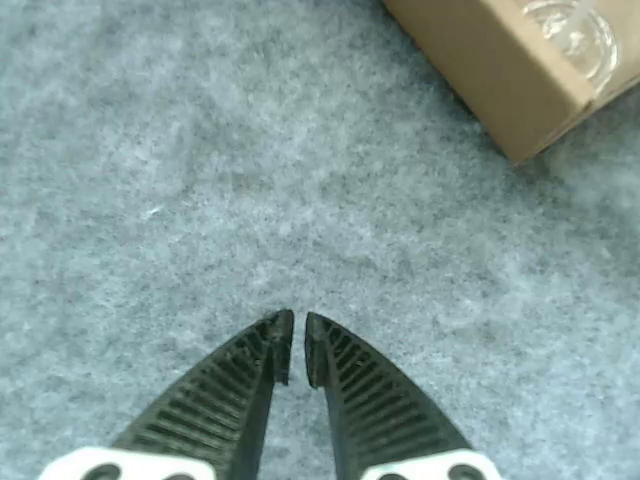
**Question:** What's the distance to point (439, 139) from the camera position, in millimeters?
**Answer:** 144 millimeters

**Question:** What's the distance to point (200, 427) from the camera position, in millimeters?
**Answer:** 84 millimeters

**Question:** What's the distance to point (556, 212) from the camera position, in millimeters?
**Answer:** 140 millimeters

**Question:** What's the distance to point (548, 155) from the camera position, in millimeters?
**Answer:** 142 millimeters

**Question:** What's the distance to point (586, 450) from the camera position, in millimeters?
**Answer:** 130 millimeters

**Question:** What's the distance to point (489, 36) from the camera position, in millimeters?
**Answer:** 112 millimeters

